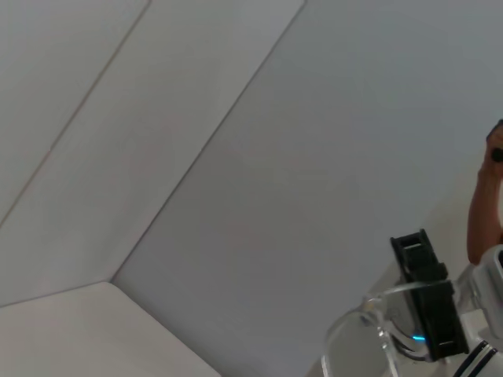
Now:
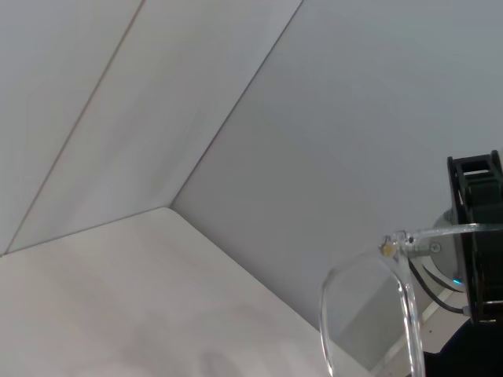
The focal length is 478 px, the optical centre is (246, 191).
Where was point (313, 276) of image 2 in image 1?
[253, 350]
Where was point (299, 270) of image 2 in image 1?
[239, 344]
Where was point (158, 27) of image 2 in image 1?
[107, 107]
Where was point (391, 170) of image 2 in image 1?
[323, 243]
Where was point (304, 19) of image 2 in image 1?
[242, 107]
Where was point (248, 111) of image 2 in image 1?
[191, 187]
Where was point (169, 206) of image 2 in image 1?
[110, 280]
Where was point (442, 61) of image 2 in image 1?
[363, 146]
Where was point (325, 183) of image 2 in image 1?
[264, 255]
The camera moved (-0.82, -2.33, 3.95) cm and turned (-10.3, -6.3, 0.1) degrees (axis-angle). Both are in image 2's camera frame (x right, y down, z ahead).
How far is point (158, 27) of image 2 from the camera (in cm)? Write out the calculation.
Match in image 1: (107, 107)
Lens distortion: small
Corrected for the turn = (107, 107) rotated by (10.3, 6.3, -0.1) degrees = (157, 18)
Parallax in y = 18 - 27 = -9 px, too small to triangulate
Depth ≈ 47.0 cm
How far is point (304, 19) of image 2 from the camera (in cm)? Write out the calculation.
Match in image 1: (242, 107)
Lens distortion: small
Corrected for the turn = (242, 107) rotated by (10.3, 6.3, -0.1) degrees = (296, 14)
Parallax in x = 296 - 304 = -8 px, too small to triangulate
Depth ≈ 73.6 cm
